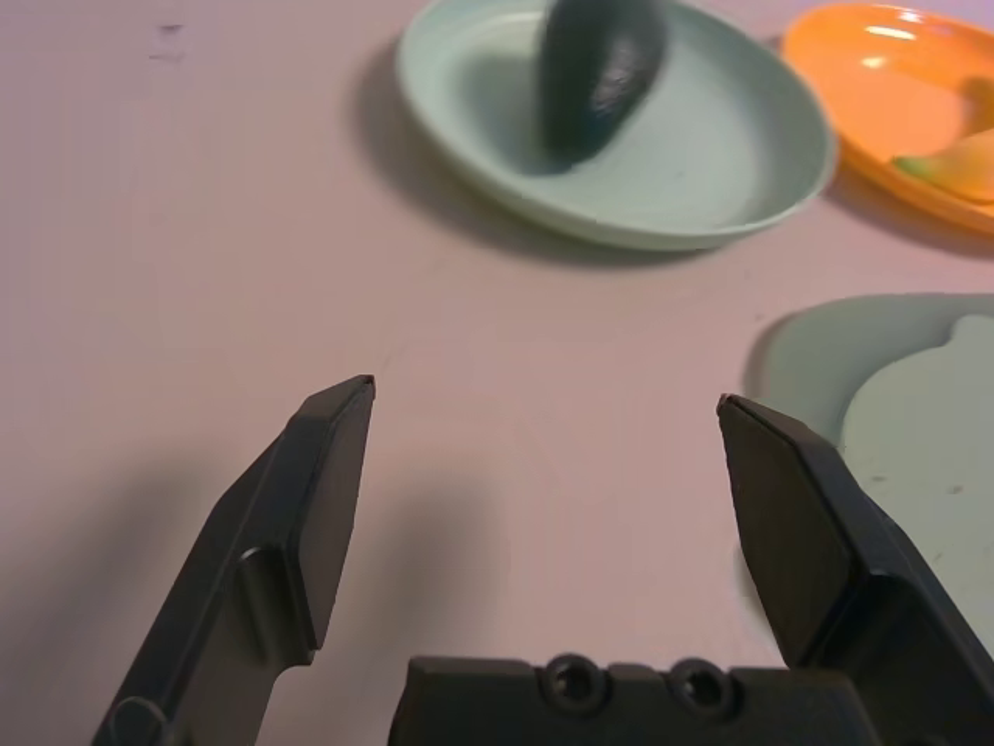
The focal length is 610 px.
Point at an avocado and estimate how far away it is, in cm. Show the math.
Location: (604, 75)
Opposite edges: (538, 82), (654, 82)
Apparent size = 654 - 538 = 116 px
Real size ≈ 5.0 cm
Distance = focal length · real size / apparent size = 610 · 5.0 / 116 = 26.3 cm
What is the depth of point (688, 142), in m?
0.291
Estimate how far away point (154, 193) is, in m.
0.242
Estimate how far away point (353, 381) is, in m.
0.119
